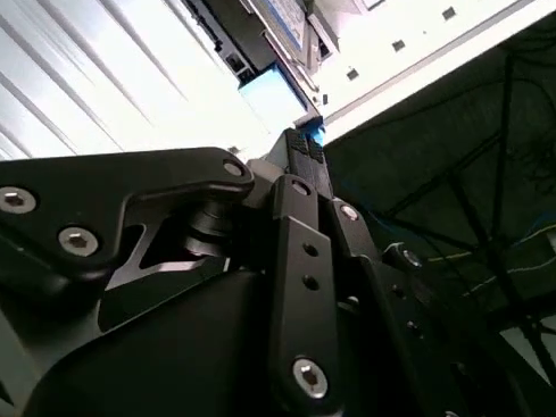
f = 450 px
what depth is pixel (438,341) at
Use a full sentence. Pixel (438,341) has a depth from the camera of 8.8 centimeters.
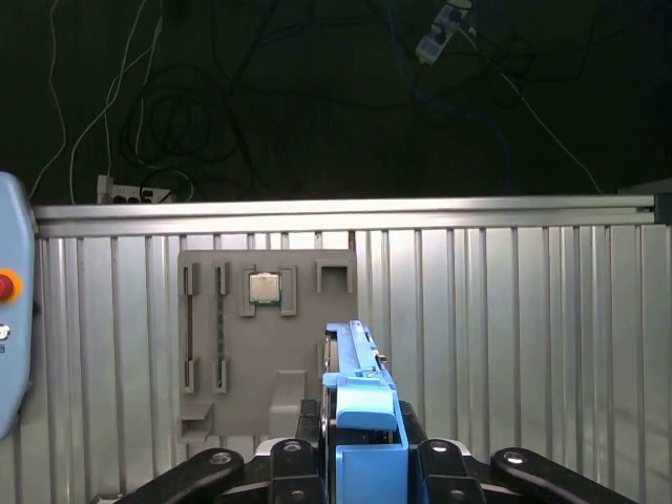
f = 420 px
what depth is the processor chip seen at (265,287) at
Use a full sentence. The processor chip seen at (265,287) has a depth from the camera of 47.1 centimeters.
